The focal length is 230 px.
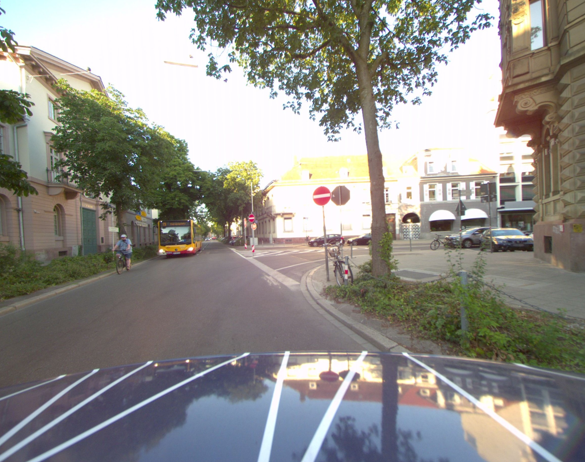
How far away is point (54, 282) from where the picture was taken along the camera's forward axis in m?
7.77

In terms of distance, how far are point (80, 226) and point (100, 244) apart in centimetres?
492

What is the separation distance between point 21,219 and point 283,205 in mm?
24173

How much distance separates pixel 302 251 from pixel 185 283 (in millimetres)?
13668

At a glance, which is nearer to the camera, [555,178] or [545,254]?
[555,178]

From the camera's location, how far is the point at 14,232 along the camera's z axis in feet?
44.6

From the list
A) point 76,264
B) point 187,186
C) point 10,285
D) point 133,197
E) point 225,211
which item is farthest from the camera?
point 225,211

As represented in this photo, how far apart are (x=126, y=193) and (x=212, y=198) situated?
18.3m

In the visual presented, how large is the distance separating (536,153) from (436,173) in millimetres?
26043

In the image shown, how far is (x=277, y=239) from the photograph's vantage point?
3250cm

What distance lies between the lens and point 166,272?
10941 millimetres

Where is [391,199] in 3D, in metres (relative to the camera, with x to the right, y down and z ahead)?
(13.37, -4.27, 31.57)

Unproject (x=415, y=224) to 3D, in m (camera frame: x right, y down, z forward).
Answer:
(16.76, -0.89, 31.62)

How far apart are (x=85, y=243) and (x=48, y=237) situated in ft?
21.1

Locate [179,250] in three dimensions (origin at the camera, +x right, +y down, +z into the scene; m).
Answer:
(-8.63, 1.49, 17.12)

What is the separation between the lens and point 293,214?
3148cm

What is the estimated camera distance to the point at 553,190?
278 inches

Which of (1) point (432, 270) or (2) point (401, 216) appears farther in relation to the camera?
(2) point (401, 216)

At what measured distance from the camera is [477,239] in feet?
58.9

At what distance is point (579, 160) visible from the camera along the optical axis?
553cm

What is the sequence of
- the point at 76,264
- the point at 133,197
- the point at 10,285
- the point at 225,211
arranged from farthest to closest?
the point at 225,211, the point at 133,197, the point at 76,264, the point at 10,285

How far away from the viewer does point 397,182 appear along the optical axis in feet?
103

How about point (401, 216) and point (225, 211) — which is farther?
point (225, 211)
